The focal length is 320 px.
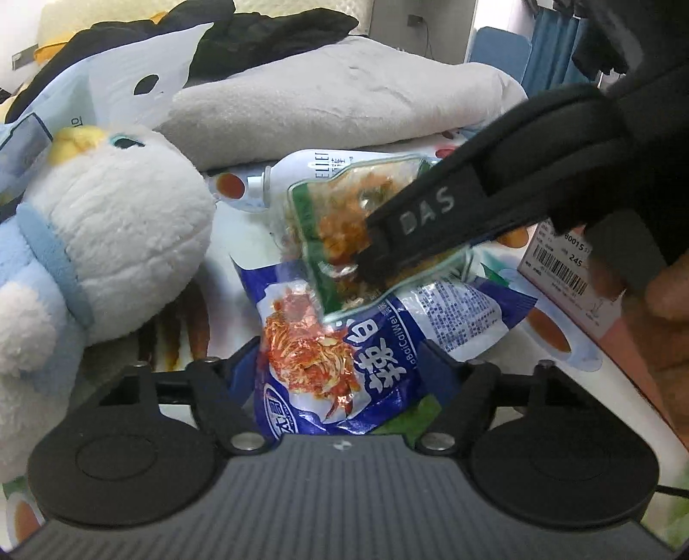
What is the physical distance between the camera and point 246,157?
29.3 cm

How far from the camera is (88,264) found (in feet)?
0.310

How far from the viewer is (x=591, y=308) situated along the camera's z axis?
0.181m

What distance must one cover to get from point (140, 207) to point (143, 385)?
0.073 metres

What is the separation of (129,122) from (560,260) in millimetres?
313

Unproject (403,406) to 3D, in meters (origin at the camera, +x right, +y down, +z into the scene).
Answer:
(0.027, 0.062, 0.136)

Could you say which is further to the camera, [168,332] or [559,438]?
[168,332]

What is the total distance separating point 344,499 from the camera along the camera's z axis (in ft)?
0.145

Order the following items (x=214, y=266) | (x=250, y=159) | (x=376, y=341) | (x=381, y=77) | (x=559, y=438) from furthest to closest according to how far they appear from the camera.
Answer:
(x=381, y=77), (x=250, y=159), (x=214, y=266), (x=376, y=341), (x=559, y=438)

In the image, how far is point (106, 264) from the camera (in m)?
0.100

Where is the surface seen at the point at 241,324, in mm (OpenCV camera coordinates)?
(-55, 29, 166)

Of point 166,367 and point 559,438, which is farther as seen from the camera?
point 166,367

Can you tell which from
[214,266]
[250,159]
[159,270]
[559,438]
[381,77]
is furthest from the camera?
[381,77]

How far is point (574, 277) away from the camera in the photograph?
0.621ft

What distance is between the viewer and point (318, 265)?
0.155 meters

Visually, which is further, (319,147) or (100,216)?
(319,147)

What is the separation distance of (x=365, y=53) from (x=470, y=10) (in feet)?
4.874

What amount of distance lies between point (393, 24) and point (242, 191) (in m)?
1.956

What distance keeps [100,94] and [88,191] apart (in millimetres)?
74

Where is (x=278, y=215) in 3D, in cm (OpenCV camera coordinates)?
(-4.0, -3.4, 19.5)

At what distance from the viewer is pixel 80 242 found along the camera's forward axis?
9.2 centimetres

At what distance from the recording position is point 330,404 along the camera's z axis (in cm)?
13.0

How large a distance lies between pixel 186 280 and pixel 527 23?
8.266 ft
